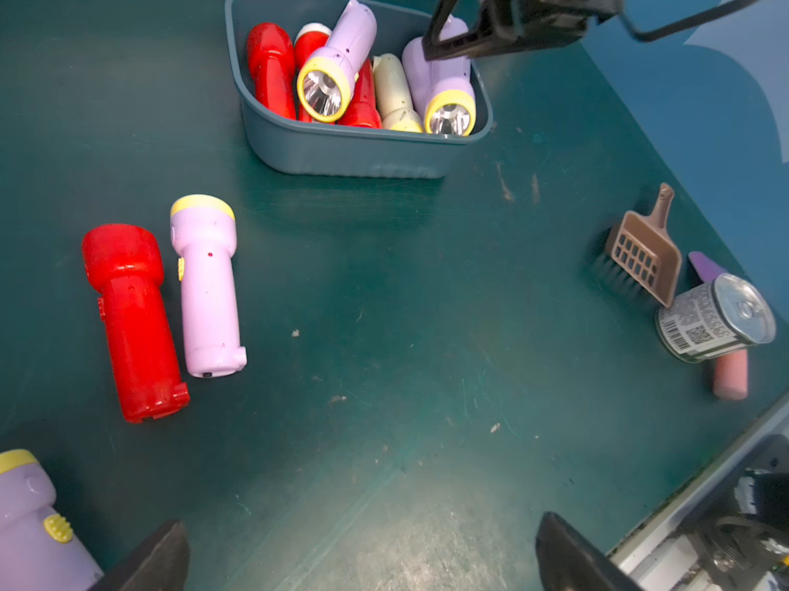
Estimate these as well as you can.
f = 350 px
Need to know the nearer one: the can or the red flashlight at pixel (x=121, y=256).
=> the red flashlight
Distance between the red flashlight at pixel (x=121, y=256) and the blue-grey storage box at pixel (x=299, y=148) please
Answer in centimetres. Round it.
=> 16 centimeters
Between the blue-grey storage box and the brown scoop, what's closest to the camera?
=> the blue-grey storage box
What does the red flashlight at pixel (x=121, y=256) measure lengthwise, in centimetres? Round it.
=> 12 centimeters
